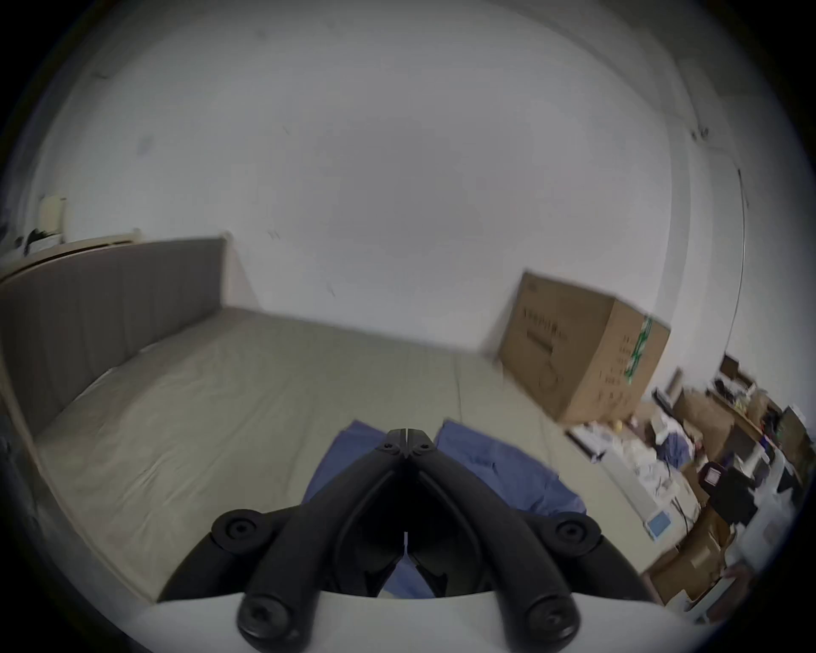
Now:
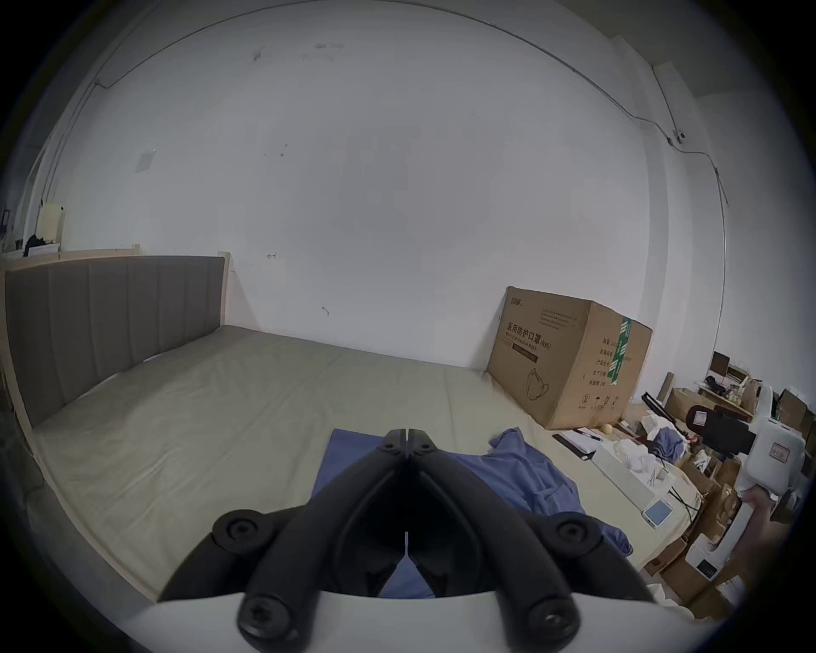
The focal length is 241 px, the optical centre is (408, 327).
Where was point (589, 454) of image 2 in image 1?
[599, 456]
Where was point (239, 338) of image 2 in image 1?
[239, 322]
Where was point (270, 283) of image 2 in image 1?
[272, 262]
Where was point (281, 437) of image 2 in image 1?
[279, 436]
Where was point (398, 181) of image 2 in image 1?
[409, 152]
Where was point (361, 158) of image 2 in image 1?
[369, 128]
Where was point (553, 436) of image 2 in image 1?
[564, 434]
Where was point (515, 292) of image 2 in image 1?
[531, 277]
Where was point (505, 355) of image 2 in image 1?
[518, 342]
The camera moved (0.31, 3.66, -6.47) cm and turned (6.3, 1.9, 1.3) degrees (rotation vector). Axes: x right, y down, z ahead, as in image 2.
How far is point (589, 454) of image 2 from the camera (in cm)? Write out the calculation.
Match in image 1: (599, 456)
Lens distortion: too large to triangulate
Depth: about 57.7 cm
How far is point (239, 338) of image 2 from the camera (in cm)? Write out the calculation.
Match in image 1: (239, 322)
Lens distortion: too large to triangulate
Depth: about 94.2 cm
